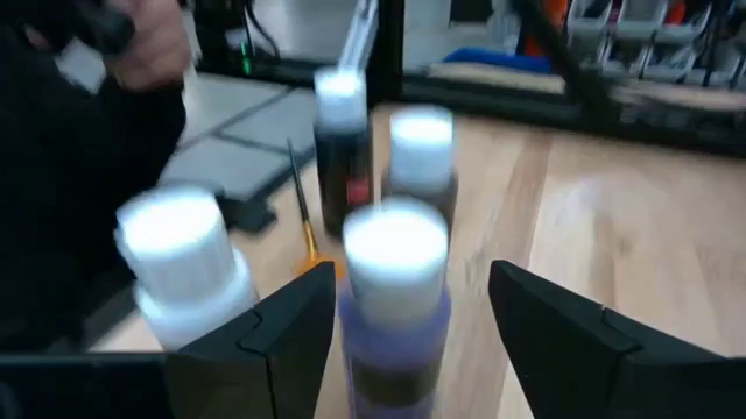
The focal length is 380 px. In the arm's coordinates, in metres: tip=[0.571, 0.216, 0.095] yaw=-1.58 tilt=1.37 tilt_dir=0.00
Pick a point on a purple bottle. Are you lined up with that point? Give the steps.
Purple bottle: at (394, 314)
Where the gripper would land, going straight down: (411, 274)
Error right in the picture ~ -0.006 m
Error up in the picture ~ -0.015 m
Picture right, in the arm's axes = (cos(yaw), sin(yaw)) = (cos(-1.58), sin(-1.58)) = (-0.009, -1.000)
Picture up, in the arm's axes = (-sin(yaw), cos(yaw)) = (1.000, -0.009)
Move = error right * picture right + error up * picture up = -0.006 * (-0.009, -1.000) + (-0.015) * (1.000, -0.009) = (-0.015, 0.006) m
New position = tip + move = (0.571, 0.216) + (-0.015, 0.006) = (0.556, 0.222) m
Distance to move = sqrt((-0.015)**2 + 0.006**2) = 0.016 m
Lined up (within 0.02 m)? 0.016 < 0.02, so yes
